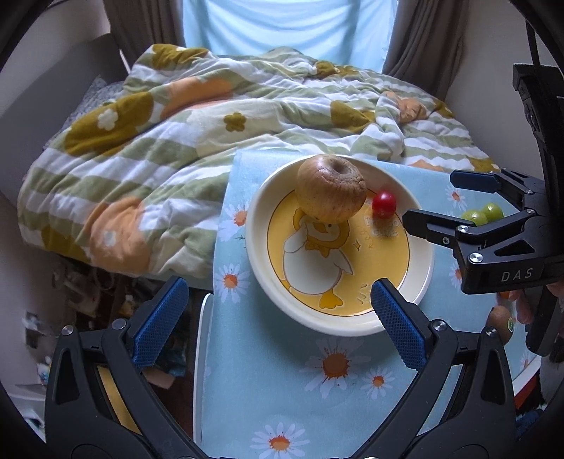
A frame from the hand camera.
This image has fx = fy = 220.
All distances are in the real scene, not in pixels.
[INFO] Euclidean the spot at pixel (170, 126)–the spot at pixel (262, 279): 0.557 m
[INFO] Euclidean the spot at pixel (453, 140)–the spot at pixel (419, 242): 0.799 m
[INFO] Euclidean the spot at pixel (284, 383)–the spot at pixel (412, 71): 1.569 m
